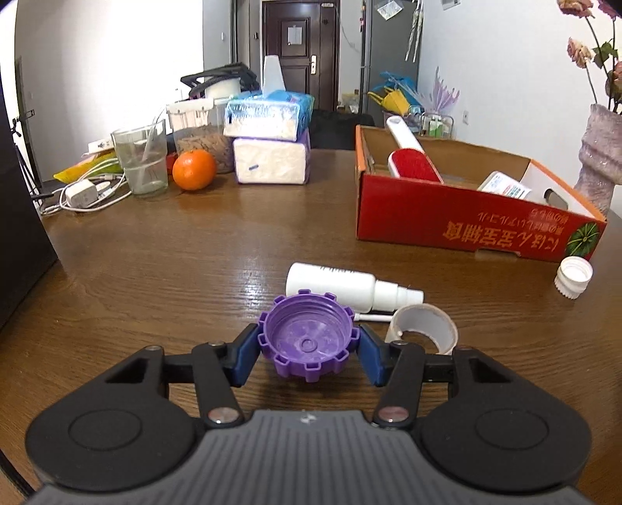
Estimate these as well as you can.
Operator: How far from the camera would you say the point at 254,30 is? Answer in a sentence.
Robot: It's about 312.1 centimeters away.
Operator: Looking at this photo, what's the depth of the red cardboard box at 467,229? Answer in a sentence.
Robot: Its depth is about 25.4 centimeters.
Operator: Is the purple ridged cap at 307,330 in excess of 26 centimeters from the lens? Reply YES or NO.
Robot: NO
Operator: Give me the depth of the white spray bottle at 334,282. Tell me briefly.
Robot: 19.6 centimeters from the camera.
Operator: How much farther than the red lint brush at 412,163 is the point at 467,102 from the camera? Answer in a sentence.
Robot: The point at 467,102 sits 112.1 centimeters further back.
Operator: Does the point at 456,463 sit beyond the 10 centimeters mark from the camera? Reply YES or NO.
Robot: NO
